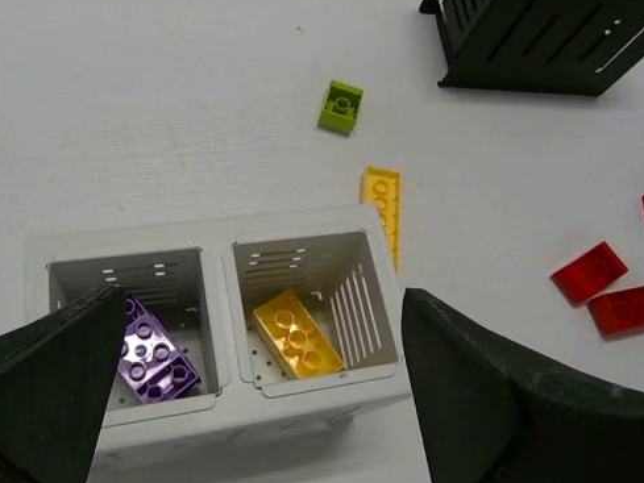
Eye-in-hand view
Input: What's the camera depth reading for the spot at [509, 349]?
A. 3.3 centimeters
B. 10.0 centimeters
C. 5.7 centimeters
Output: B. 10.0 centimeters
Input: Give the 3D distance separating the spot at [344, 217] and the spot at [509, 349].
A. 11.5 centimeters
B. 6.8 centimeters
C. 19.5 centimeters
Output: C. 19.5 centimeters
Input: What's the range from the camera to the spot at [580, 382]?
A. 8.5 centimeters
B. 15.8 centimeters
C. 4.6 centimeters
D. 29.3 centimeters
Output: A. 8.5 centimeters
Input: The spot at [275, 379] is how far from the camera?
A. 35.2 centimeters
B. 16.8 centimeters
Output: A. 35.2 centimeters
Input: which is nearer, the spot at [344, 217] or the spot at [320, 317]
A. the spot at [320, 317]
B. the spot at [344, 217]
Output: B. the spot at [344, 217]
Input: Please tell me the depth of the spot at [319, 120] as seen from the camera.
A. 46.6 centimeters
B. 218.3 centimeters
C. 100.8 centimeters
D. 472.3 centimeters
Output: A. 46.6 centimeters
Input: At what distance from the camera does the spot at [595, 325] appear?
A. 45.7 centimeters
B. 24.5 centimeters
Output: A. 45.7 centimeters
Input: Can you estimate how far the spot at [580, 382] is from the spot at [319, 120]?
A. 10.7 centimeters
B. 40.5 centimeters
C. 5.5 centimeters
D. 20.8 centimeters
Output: B. 40.5 centimeters
